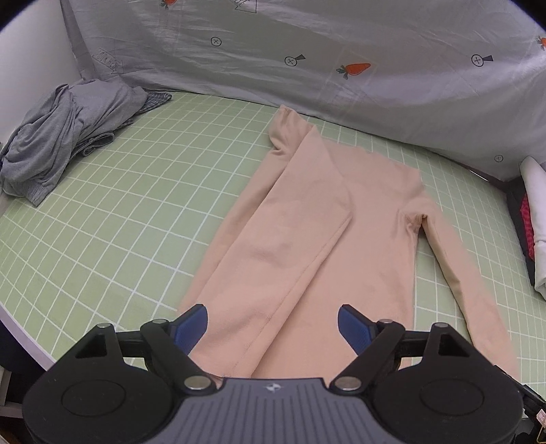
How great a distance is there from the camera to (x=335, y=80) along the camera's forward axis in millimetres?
452

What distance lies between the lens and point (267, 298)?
0.272 metres

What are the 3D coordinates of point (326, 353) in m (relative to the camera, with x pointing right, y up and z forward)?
(0.055, -0.113, 0.248)

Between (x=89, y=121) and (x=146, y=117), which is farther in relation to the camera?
(x=146, y=117)

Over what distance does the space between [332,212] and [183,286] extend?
21.9cm

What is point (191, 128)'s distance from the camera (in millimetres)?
472

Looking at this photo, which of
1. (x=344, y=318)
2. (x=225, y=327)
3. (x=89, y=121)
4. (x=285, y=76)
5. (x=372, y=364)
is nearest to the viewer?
(x=372, y=364)

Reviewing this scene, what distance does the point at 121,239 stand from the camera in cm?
30.7

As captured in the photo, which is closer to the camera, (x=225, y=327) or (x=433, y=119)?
(x=225, y=327)

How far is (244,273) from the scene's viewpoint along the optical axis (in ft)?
0.920

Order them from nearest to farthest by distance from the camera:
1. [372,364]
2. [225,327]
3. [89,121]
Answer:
[372,364] → [225,327] → [89,121]

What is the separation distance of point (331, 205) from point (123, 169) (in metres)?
0.364

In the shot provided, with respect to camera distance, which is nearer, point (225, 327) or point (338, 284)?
point (225, 327)

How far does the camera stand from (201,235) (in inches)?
12.70

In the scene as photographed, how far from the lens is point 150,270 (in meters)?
0.287

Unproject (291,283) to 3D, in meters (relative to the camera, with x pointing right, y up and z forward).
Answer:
(0.021, -0.043, 0.288)

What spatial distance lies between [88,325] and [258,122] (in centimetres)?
48.2

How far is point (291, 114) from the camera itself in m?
0.429

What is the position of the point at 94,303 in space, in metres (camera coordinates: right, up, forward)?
(-0.220, -0.071, 0.252)

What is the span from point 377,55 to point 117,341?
0.565 metres

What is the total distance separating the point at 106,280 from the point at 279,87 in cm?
52.3

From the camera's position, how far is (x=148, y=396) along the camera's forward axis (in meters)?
0.050

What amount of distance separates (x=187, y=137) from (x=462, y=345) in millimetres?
513
